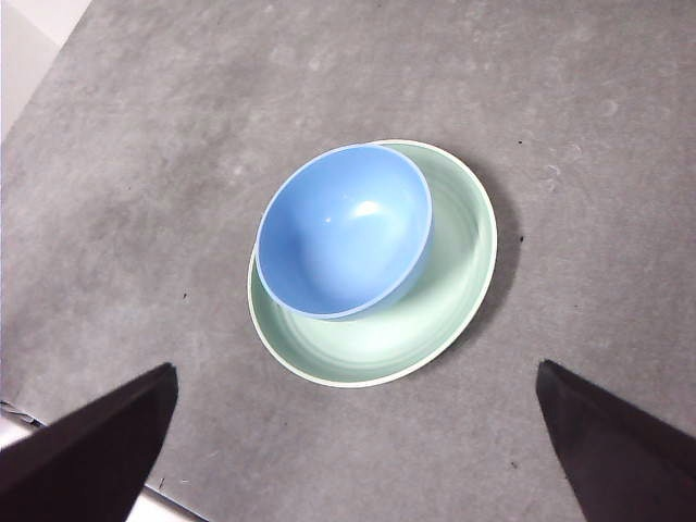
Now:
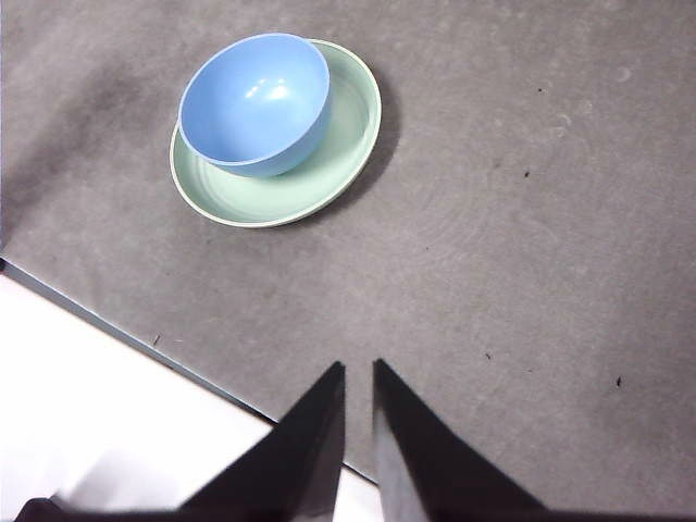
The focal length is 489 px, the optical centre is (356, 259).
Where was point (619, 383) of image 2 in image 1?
hidden
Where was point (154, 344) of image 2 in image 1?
[160, 487]
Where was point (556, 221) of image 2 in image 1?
[564, 288]
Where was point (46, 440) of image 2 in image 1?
out of view
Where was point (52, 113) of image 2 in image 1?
[53, 251]
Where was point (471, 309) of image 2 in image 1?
[485, 407]
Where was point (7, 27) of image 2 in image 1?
[9, 172]
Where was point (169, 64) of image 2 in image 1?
[153, 183]
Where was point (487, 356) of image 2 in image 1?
[513, 464]
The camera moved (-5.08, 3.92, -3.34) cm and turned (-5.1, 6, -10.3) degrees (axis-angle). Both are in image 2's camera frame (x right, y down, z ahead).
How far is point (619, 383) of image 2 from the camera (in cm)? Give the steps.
Same point in image 1: hidden, so can't triangulate
Depth by eye ≈ 31.9 cm
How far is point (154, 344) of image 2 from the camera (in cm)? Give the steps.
Same point in image 1: (160, 487)
Lens distortion: small
With the camera's turn undone = (160, 487) rotated by (5.1, -6, 10.3) degrees = (71, 403)
Disparity in x = 71 − 154 = -83 px
Pixels from centre = 71 − 356 = -285 px
Depth = (focal length × move right − pixels from centre × move ahead) / disparity = (489 × (-5.08) − (-285) × (-3.34)) / (-83) = (-2484.12 − 951.9) / (-83) = -3436.02 / (-83) = 41.4 cm
